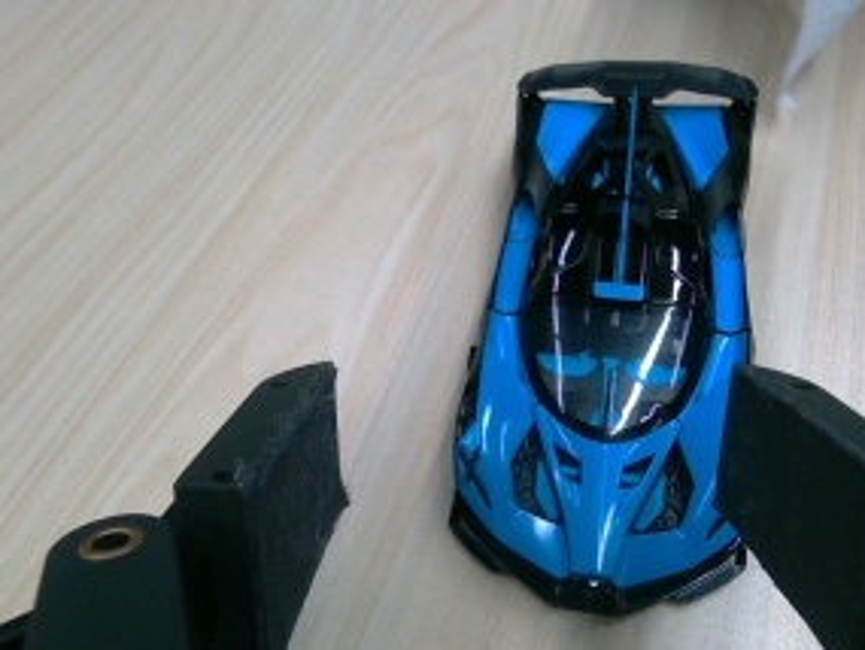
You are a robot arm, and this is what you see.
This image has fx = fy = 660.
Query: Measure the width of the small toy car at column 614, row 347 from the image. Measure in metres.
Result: ~0.063 metres
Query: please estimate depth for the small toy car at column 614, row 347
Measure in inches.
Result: ~6.0 inches
